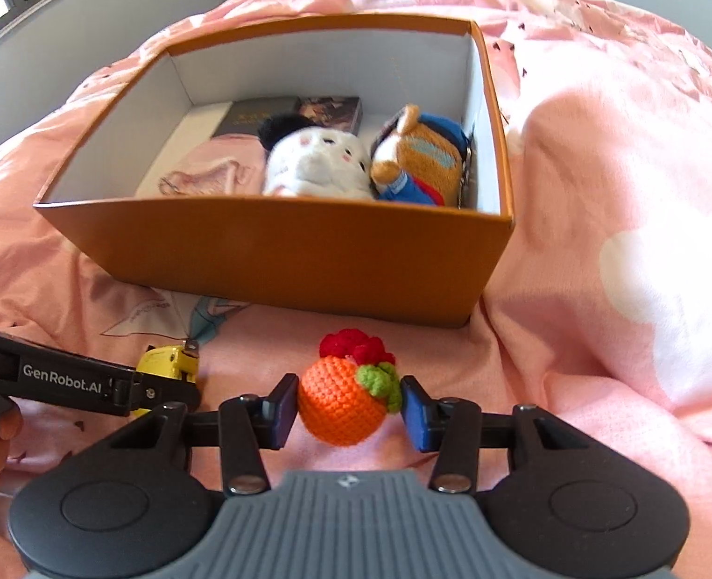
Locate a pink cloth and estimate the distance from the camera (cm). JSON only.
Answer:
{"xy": [212, 172], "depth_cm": 23.3}

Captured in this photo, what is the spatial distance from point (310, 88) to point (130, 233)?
22.8cm

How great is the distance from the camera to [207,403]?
0.220 metres

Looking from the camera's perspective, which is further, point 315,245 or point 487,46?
point 487,46

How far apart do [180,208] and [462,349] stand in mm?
180

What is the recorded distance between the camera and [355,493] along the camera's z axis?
2.09 inches

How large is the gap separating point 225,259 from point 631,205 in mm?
246

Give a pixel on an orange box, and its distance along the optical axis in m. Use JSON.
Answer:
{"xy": [282, 256], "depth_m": 0.180}

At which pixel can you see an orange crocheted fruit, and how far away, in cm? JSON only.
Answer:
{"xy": [341, 403], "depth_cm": 11.8}

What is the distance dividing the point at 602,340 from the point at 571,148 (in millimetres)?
145

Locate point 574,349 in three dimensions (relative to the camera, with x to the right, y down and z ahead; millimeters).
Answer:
(125, 33, 171)

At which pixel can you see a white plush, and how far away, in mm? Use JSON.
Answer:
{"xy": [317, 165], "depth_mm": 203}

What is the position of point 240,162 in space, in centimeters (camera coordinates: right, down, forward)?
(-8.6, -9.5, 24.1)

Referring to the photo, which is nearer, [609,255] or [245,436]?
[245,436]

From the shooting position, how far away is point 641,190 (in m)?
0.156

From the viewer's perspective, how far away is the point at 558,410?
16.3 centimetres

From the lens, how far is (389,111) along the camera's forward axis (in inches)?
12.59

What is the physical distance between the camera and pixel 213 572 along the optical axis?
0.112 feet

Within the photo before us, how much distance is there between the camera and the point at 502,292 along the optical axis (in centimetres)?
19.7

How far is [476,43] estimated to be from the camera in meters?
0.205

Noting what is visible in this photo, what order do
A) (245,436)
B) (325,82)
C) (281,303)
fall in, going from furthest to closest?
(325,82), (281,303), (245,436)
